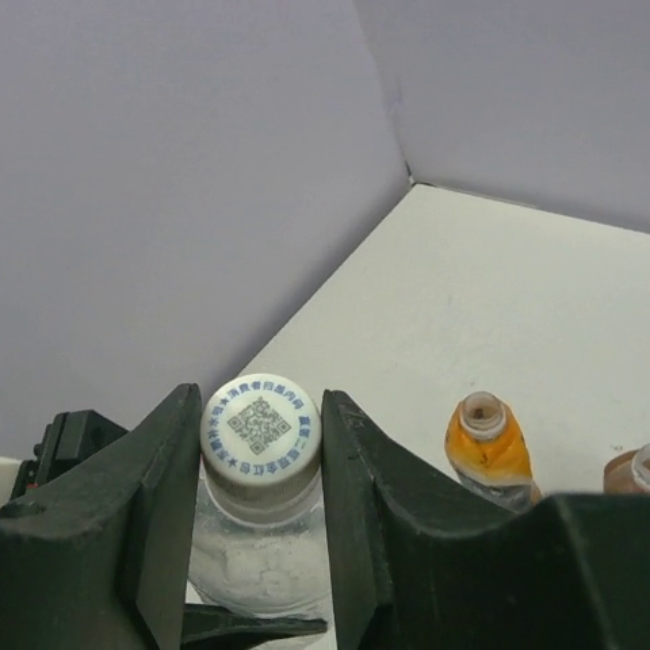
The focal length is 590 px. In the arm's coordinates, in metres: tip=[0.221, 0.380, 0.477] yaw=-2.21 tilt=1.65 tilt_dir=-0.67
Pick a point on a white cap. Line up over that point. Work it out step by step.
White cap: at (262, 416)
Going straight down, the gripper lands at: (260, 396)
Offset right in the image ≈ 0.004 m
Offset up in the image ≈ -0.012 m
Image right, in the arm's axes = (cos(yaw), sin(yaw)) = (cos(-2.21), sin(-2.21)) = (-0.597, -0.803)
Image up, in the arm's axes = (-sin(yaw), cos(yaw)) = (0.803, -0.597)
Move = offset right · image right + offset up · image up = 0.004 · (-0.597, -0.803) + (-0.012) · (0.803, -0.597) = (-0.012, 0.004) m
New position = tip + move = (0.221, 0.380) + (-0.012, 0.004) = (0.209, 0.384) m
Length of the move = √((-0.012)² + 0.004²) = 0.013 m
Already lined up (within 0.02 m)? 0.013 < 0.02, so yes
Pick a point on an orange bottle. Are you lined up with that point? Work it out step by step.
Orange bottle: at (485, 447)
Going straight down, the gripper lands at: (260, 396)
Offset right in the image ≈ 0.046 m
Offset up in the image ≈ 0.139 m (measured parallel to the ground, though from here the point appears below the landing spot)
Image right, in the arm's axes = (cos(yaw), sin(yaw)) = (cos(-2.21), sin(-2.21)) = (-0.597, -0.803)
Image up, in the arm's axes = (-sin(yaw), cos(yaw)) = (0.803, -0.597)
Move = offset right · image right + offset up · image up = 0.046 · (-0.597, -0.803) + 0.139 · (0.803, -0.597) = (0.084, -0.120) m
New position = tip + move = (0.221, 0.380) + (0.084, -0.120) = (0.305, 0.260) m
Length of the move = √(0.084² + (-0.120)²) = 0.146 m
Lined up (within 0.02 m)? 0.146 ≥ 0.02, so no
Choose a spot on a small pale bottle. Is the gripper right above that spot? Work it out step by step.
Small pale bottle: at (649, 470)
Going straight down, the gripper lands at: (260, 396)
Offset right in the image ≈ 0.142 m
Offset up in the image ≈ 0.109 m (measured parallel to the ground, though from here the point appears below the landing spot)
Image right, in the arm's axes = (cos(yaw), sin(yaw)) = (cos(-2.21), sin(-2.21)) = (-0.597, -0.803)
Image up, in the arm's axes = (-sin(yaw), cos(yaw)) = (0.803, -0.597)
Move = offset right · image right + offset up · image up = 0.142 · (-0.597, -0.803) + 0.109 · (0.803, -0.597) = (0.003, -0.179) m
New position = tip + move = (0.221, 0.380) + (0.003, -0.179) = (0.224, 0.201) m
Length of the move = √(0.003² + (-0.179)²) = 0.179 m
Lined up (within 0.02 m)? 0.179 ≥ 0.02, so no
